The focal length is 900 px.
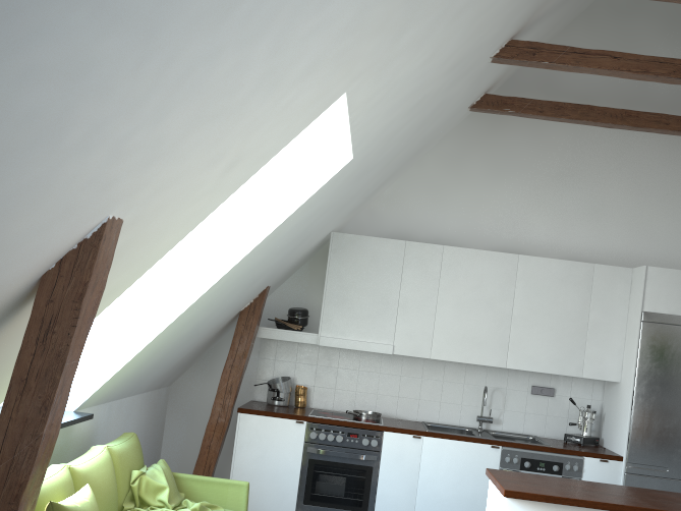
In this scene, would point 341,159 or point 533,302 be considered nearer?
point 341,159

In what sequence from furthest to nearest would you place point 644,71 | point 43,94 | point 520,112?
point 520,112 > point 644,71 > point 43,94

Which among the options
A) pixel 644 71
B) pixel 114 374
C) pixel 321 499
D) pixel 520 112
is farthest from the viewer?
pixel 520 112

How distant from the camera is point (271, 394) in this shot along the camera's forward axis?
7344 millimetres

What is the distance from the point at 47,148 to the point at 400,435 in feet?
16.6

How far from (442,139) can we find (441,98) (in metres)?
1.88

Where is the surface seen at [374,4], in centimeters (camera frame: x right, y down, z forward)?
(11, -84, 307)

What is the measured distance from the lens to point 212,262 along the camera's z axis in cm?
518

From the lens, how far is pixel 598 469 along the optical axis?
669 centimetres

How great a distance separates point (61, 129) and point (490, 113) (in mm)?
5696

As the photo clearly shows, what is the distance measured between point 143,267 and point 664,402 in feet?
14.9

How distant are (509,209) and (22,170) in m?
5.95

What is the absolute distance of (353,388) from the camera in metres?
7.54

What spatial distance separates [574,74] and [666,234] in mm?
1558

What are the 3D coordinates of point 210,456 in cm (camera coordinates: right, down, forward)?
(-100, 155, 692)

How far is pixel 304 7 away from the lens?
8.50 feet

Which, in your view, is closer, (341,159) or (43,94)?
(43,94)

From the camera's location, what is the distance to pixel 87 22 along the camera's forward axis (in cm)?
176

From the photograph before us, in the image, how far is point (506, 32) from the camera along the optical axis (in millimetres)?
5609

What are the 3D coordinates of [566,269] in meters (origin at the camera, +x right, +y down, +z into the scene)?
(1.78, 0.11, 7.11)

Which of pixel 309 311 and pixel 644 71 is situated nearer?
pixel 644 71

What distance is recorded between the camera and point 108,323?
5.17 m

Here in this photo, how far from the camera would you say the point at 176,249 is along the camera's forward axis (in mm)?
5193
